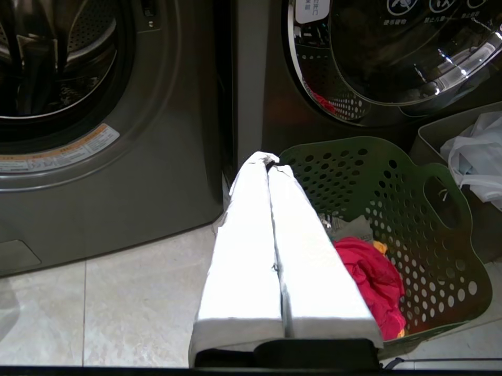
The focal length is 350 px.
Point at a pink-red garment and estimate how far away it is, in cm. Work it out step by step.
Pixel: (372, 270)
Endpoints: (354, 237), (403, 328)
Size in pixels = √((403 − 354)² + (328 − 237)²) = 103 px
Real size ≈ 21.0 cm
Distance from the camera = focal length × real size / size in pixels = 350 × 21.0 / 103 = 71.4 cm
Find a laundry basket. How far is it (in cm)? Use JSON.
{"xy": [360, 178], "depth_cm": 77.2}
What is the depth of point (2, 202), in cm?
64.2
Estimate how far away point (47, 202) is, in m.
0.674
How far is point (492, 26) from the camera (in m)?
0.624
